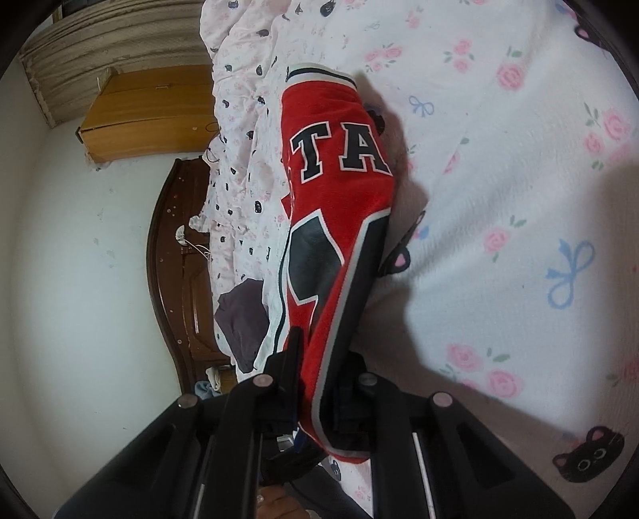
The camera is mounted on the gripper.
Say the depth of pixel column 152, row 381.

1.267 meters.

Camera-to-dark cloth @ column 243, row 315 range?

0.506 meters.

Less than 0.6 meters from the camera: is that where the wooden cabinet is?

No.

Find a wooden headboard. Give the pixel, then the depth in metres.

column 171, row 260, 1.403 meters

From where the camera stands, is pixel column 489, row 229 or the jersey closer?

Pixel column 489, row 229.

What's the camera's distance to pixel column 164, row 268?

1.381 meters.

